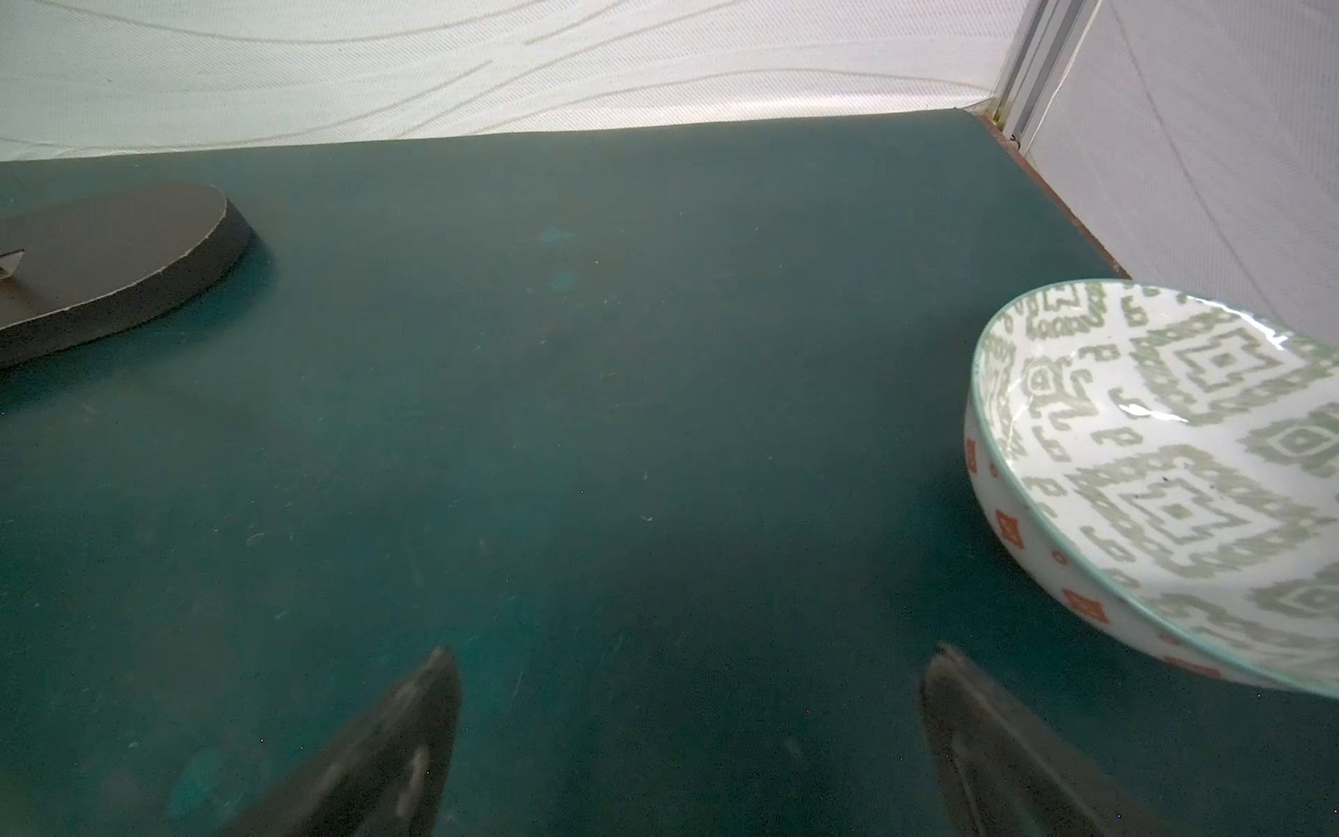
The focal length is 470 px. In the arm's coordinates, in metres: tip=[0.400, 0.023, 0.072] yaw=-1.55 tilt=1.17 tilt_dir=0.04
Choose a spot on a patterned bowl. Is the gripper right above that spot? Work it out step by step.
Patterned bowl: pixel (1155, 411)
Going straight down, the gripper lands at: (689, 728)
Error right in the picture ≈ 0.172 m
Error up in the picture ≈ 0.090 m
Picture right, in the arm's axes = (cos(yaw), sin(yaw)) = (cos(-1.55), sin(-1.55)) = (0.021, -1.000)
Picture up, in the arm's axes = (-sin(yaw), cos(yaw)) = (1.000, 0.021)
Move = error right × picture right + error up × picture up = 0.172 × (0.021, -1.000) + 0.090 × (1.000, 0.021) = (0.094, -0.170) m
Target = tip + move = (0.400, 0.023) + (0.094, -0.170) = (0.494, -0.147) m
Length of the move = √(0.094² + (-0.170)²) = 0.194 m
Lined up (within 0.02 m)? 0.194 ≥ 0.02, so no
